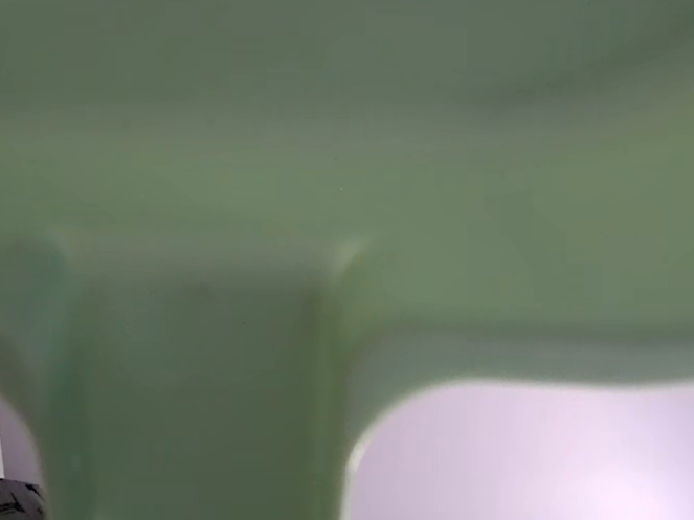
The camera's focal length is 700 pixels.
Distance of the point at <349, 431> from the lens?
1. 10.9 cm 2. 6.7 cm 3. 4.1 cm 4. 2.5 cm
2.

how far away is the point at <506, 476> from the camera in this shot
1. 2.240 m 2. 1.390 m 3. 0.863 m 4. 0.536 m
3.

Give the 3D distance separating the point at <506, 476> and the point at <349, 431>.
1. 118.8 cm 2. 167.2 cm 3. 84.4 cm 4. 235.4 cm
3.

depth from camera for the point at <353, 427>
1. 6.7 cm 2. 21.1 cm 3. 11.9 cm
1.

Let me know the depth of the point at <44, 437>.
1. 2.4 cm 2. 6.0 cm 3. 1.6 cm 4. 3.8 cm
2.

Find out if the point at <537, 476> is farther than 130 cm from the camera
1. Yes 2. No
2.

